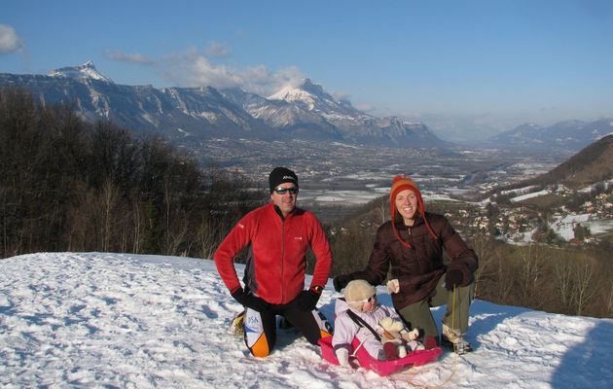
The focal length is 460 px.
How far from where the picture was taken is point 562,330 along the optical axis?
514 centimetres

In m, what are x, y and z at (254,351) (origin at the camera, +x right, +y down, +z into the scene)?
(-0.48, 1.44, 4.19)

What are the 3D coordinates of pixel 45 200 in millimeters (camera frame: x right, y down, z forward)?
(-16102, 390, 28156)

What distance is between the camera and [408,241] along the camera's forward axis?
14.5 ft

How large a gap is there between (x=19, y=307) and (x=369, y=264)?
4.11 meters

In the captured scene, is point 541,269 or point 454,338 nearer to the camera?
point 454,338

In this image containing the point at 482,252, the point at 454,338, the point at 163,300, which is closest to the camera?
the point at 454,338

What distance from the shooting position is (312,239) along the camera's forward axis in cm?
460

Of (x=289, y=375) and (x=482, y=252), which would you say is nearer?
(x=289, y=375)

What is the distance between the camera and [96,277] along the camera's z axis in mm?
6984

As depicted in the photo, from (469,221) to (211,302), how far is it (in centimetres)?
3247

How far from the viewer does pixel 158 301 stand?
19.1ft

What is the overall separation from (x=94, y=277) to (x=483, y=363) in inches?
221

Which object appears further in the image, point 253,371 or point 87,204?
point 87,204

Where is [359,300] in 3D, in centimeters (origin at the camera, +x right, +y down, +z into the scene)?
(47, 93, 401)

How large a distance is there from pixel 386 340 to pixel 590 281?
22.2 m

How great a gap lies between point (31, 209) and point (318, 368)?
28.1 m

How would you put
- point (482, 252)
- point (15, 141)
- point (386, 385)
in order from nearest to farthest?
1. point (386, 385)
2. point (482, 252)
3. point (15, 141)

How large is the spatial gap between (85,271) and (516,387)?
6460mm

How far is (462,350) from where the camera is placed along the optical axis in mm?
4258

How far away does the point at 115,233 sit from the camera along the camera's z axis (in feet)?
79.2

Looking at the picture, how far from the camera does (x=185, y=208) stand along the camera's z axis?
117 feet

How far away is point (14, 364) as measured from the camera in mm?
3850
